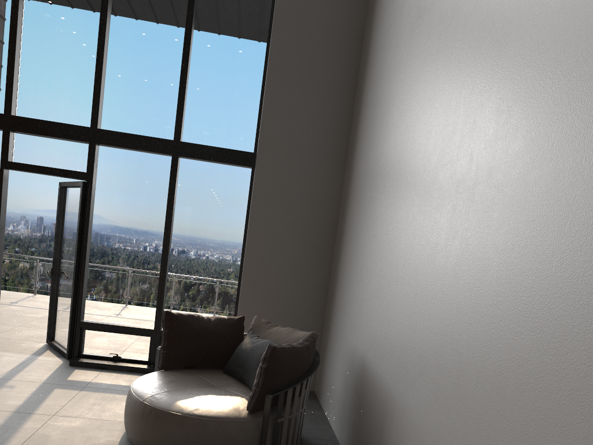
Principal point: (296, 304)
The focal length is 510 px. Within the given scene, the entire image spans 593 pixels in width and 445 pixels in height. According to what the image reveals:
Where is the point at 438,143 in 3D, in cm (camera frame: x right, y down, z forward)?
(78, -88, 277)

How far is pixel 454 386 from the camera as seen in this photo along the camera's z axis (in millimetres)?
2222

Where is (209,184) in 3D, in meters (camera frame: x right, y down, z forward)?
(-0.96, -1.33, 5.58)

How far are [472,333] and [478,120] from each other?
3.23ft

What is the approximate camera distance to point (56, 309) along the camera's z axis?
6.12 metres

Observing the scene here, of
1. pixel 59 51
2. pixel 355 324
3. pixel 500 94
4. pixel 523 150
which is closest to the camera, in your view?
pixel 523 150

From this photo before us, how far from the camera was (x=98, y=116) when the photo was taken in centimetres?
528

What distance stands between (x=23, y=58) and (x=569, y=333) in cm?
584

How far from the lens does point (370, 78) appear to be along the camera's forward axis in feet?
15.5

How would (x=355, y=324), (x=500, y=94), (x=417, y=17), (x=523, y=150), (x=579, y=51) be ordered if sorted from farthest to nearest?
(x=355, y=324) > (x=417, y=17) > (x=500, y=94) > (x=523, y=150) > (x=579, y=51)

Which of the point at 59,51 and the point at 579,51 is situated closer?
the point at 579,51

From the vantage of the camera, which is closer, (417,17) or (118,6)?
(417,17)

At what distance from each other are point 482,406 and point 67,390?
3902 mm

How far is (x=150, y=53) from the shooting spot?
5.36 meters

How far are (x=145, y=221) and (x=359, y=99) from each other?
8.56ft

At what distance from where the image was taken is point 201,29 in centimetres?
538

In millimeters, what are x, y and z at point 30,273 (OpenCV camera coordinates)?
(-5193, -610, 9891)

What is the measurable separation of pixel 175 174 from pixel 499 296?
4288 millimetres

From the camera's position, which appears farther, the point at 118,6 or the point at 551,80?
the point at 118,6

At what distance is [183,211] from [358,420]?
124 inches

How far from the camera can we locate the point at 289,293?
555 cm

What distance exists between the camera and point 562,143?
1.66 m

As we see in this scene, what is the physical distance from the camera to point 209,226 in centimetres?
564
